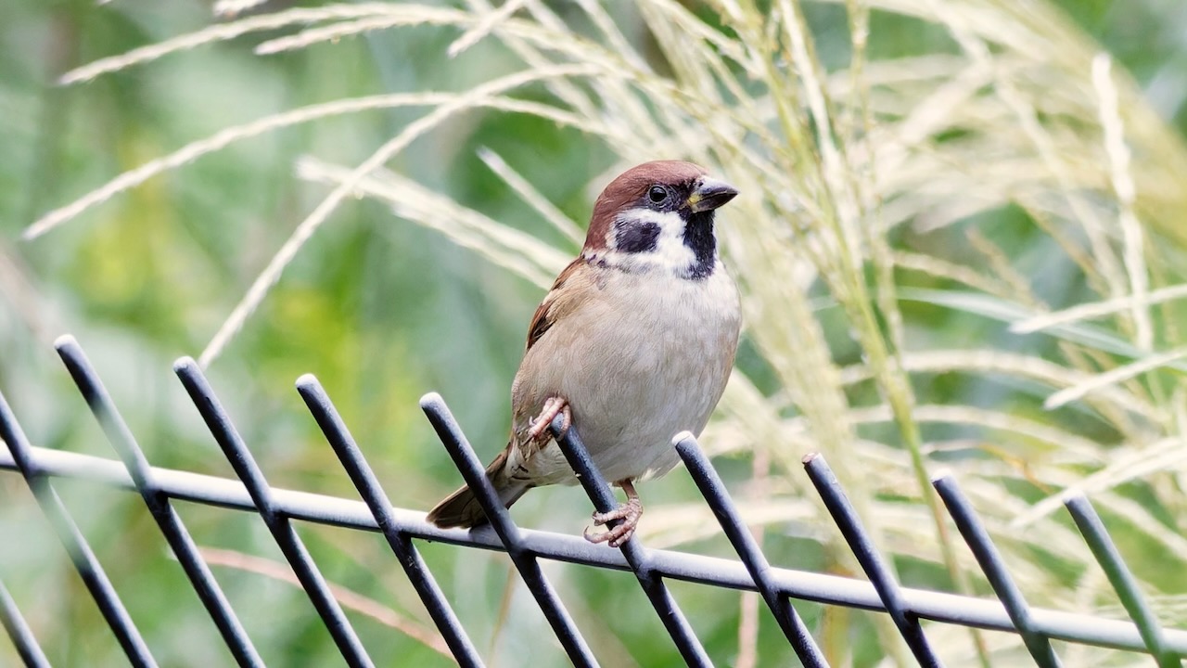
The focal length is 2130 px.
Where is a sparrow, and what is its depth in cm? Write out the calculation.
Position in the image: (623, 346)
Edge pixels: (478, 524), (705, 172)
Size in the image = √((705 - 478)² + (524 - 172)²) = 419 px
True size ≈ 11.3 cm
Depth = focal length · true size / size in the image = 2130 · 11.3 / 419 = 57.4 cm
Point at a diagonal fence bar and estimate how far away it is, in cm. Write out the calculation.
Position in the image: (505, 531)
Edge pixels: (427, 394), (586, 666)
Size in the image = √((586 - 427)² + (666 - 394)²) = 315 px
True size ≈ 6.7 cm
Depth = focal length · true size / size in the image = 2130 · 6.7 / 315 = 45.3 cm
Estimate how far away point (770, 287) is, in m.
0.547
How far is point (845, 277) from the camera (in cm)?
52.8
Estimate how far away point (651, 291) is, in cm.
57.6
